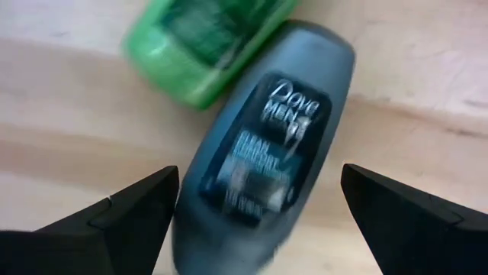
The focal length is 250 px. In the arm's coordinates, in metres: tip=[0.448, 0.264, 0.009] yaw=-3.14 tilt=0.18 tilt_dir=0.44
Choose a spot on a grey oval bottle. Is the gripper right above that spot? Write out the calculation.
Grey oval bottle: at (262, 153)
Where the gripper would land: (266, 179)
Error right in the image ≈ -0.001 m
Error up in the image ≈ 0.027 m
Image right, in the arm's axes = (cos(yaw), sin(yaw)) = (cos(-3.14), sin(-3.14)) = (-1.000, -0.002)
Image up, in the arm's axes = (-sin(yaw), cos(yaw)) = (0.002, -1.000)
Move = error right × image right + error up × image up = -0.001 × (-1.000, -0.002) + 0.027 × (0.002, -1.000) = (0.001, -0.027) m
New position = tip + move = (0.448, 0.264) + (0.001, -0.027) = (0.449, 0.237) m
Distance to move = √(0.001² + (-0.027)²) = 0.027 m
Lined up (within 0.02 m)? 0.027 ≥ 0.02, so no
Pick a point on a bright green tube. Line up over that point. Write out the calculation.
Bright green tube: at (203, 38)
Where the gripper would land: (266, 179)
Error right in the image ≈ -0.021 m
Error up in the image ≈ 0.058 m
Image right, in the arm's axes = (cos(yaw), sin(yaw)) = (cos(-3.14), sin(-3.14)) = (-1.000, -0.002)
Image up, in the arm's axes = (-sin(yaw), cos(yaw)) = (0.002, -1.000)
Move = error right × image right + error up × image up = -0.021 × (-1.000, -0.002) + 0.058 × (0.002, -1.000) = (0.021, -0.058) m
New position = tip + move = (0.448, 0.264) + (0.021, -0.058) = (0.469, 0.206) m
Distance to move = √(0.021² + (-0.058)²) = 0.062 m
Already lined up (within 0.02 m)? 0.062 ≥ 0.02, so no
